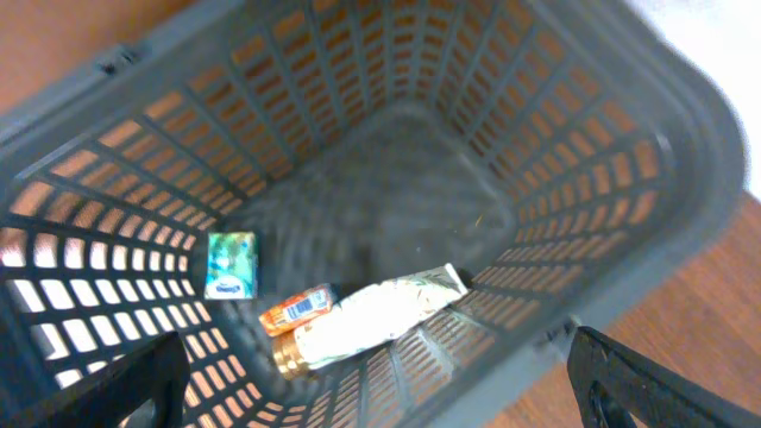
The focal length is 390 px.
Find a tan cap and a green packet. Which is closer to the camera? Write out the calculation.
Tan cap: at (289, 360), depth ≈ 38.5 cm
Green packet: at (233, 247), depth ≈ 42.6 cm
Comparison: 38.5 < 42.6
Closer to the camera: tan cap
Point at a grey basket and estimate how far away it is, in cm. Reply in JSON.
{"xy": [413, 134], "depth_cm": 47.9}
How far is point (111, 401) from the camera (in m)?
0.072
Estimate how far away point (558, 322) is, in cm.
20.3
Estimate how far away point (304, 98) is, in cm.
36.2
